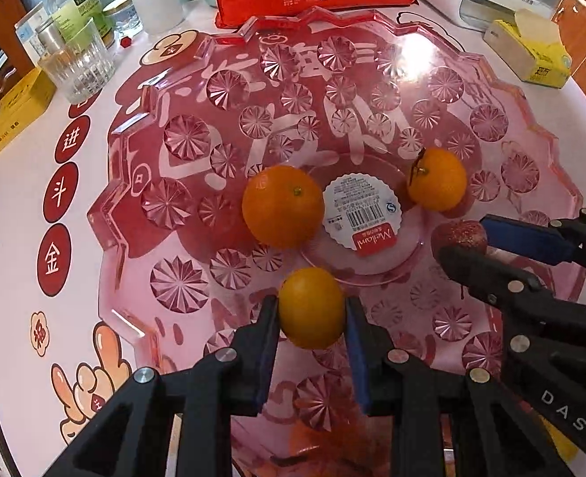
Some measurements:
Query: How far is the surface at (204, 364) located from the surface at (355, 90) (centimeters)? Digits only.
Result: 19.9
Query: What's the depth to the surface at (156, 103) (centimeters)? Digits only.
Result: 12.7
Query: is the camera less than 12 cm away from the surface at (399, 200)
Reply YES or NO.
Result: NO
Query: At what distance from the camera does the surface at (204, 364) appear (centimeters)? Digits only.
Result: 7.7
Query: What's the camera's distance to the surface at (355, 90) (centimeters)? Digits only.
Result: 18.2
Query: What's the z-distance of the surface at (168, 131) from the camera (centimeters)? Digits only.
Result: 13.4
